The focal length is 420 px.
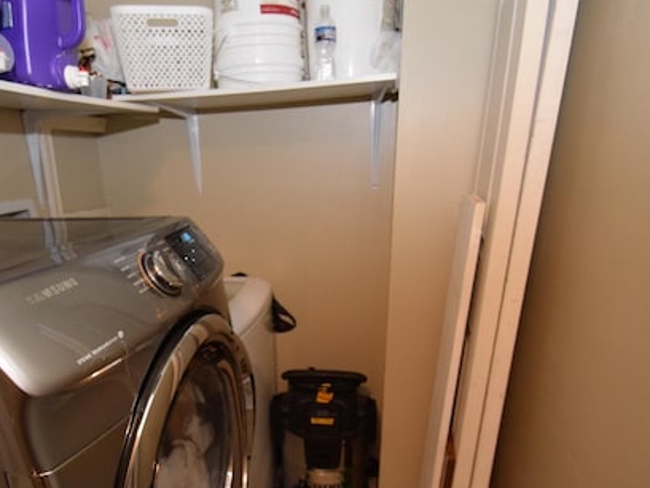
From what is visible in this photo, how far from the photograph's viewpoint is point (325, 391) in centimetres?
162

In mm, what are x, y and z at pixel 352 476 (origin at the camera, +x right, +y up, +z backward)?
(111, -985, -1702)

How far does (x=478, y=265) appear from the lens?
1.06 m

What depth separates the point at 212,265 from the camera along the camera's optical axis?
94 centimetres

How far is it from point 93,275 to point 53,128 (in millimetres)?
1292

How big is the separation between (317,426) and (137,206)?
4.19 ft

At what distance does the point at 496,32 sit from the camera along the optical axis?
121cm

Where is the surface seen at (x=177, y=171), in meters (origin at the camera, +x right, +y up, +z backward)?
(-0.68, 0.32, -1.87)

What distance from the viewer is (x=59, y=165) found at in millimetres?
1603

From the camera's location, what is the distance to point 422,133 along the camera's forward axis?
1.30 metres

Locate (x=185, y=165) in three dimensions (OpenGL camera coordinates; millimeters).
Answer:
(-637, 348, -1859)

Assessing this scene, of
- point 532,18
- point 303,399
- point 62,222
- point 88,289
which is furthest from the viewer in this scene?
point 303,399

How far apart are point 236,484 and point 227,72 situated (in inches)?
49.9

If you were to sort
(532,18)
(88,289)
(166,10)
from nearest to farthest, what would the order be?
(88,289)
(532,18)
(166,10)

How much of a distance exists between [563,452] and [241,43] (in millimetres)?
1423

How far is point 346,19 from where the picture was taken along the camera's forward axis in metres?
1.34

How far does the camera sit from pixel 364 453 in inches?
67.1

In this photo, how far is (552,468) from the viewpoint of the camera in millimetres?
968

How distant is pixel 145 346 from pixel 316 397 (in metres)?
1.10

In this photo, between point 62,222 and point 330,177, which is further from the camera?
point 330,177

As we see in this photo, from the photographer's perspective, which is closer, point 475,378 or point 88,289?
point 88,289

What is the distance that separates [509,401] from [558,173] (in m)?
0.72
